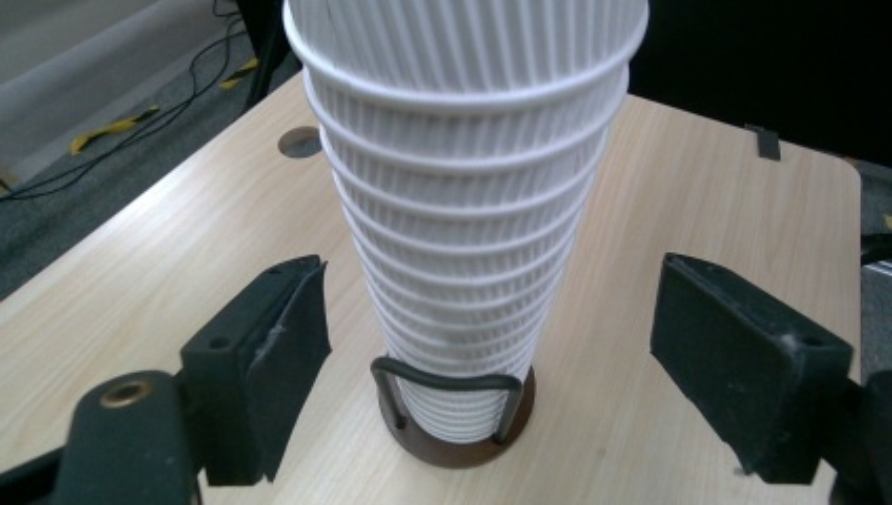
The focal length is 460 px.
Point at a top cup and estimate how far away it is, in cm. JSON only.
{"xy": [457, 47], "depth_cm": 7.9}
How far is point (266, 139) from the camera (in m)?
0.469
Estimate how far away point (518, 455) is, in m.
0.295
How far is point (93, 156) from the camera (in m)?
1.371
